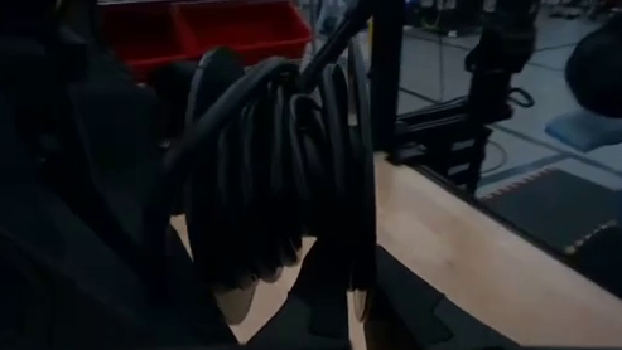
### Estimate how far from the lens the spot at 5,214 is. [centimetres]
8.5 centimetres

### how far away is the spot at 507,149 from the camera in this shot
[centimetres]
243.6 centimetres

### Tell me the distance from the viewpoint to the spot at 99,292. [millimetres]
89 millimetres

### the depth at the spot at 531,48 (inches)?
25.4 inches

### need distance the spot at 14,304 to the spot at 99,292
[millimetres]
23 millimetres

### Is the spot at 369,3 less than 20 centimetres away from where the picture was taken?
no

